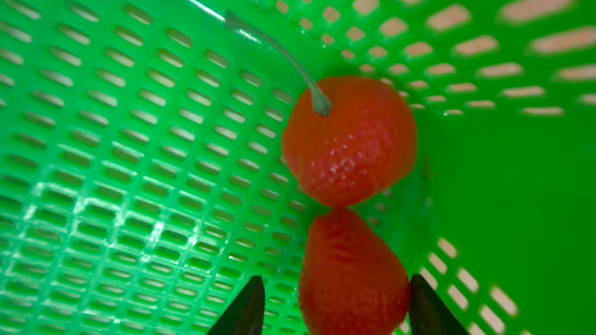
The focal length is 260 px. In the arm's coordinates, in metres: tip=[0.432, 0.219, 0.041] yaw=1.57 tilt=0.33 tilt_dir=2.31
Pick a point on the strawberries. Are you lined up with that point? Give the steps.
Strawberries: pixel (352, 289)
Spot straight below the gripper: (332, 295)
Gap right in the image: about 0.006 m
Gap up in the image: about 0.006 m
Image right, in the arm's axes = (cos(yaw), sin(yaw)) = (cos(1.57), sin(1.57)) = (0.001, 1.000)
Image up, in the arm's axes = (-sin(yaw), cos(yaw)) = (-1.000, 0.001)
Move = gap right * image right + gap up * image up = 0.006 * (0.001, 1.000) + 0.006 * (-1.000, 0.001) = (-0.006, 0.006) m
New position = tip + move = (0.432, 0.219) + (-0.006, 0.006) = (0.426, 0.225) m
Distance to move = sqrt((-0.006)^2 + 0.006^2) = 0.008 m
Lined up (within 0.02 m)? 0.008 < 0.02, so yes
